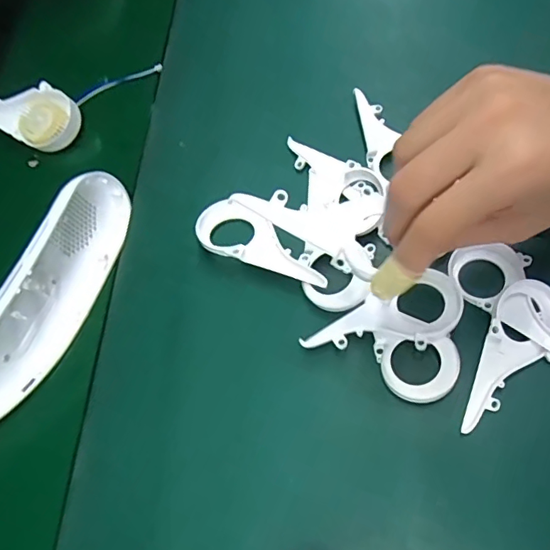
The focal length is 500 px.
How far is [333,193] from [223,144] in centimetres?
9.8

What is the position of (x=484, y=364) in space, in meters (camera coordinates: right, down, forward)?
(0.119, 0.051, 0.264)

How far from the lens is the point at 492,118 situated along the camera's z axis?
0.18 meters

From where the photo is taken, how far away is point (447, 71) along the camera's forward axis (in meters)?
0.35

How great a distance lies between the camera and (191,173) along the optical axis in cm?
36.9

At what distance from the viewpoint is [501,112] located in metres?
0.18

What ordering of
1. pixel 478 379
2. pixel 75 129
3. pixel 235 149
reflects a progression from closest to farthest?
pixel 478 379 < pixel 235 149 < pixel 75 129

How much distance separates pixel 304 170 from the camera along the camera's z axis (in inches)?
13.57

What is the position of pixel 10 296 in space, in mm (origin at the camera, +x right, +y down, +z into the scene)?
(-139, 11, 304)

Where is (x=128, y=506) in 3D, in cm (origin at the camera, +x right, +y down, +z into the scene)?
(-7.2, 12.0, 27.6)

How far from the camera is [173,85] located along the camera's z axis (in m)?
0.41

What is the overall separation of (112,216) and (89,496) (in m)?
0.17

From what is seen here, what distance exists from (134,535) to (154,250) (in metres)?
0.17

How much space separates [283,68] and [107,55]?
0.20 m

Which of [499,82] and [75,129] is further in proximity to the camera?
[75,129]

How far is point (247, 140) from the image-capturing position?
0.37 metres

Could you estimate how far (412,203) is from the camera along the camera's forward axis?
203mm

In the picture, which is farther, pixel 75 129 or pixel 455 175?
pixel 75 129

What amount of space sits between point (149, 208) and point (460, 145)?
0.766 ft

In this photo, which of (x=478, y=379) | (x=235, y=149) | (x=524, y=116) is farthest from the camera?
(x=235, y=149)

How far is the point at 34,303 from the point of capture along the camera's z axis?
1.100 feet

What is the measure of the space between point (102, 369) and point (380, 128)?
0.24 metres
